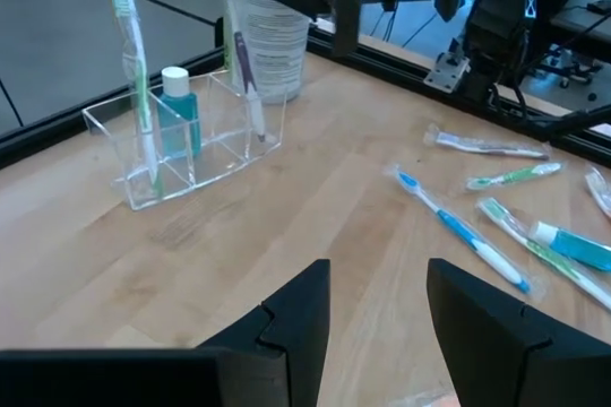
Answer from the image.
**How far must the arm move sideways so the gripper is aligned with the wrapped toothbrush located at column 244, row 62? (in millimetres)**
111 mm left.

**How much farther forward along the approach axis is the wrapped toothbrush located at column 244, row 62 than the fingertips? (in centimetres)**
30.1 cm.

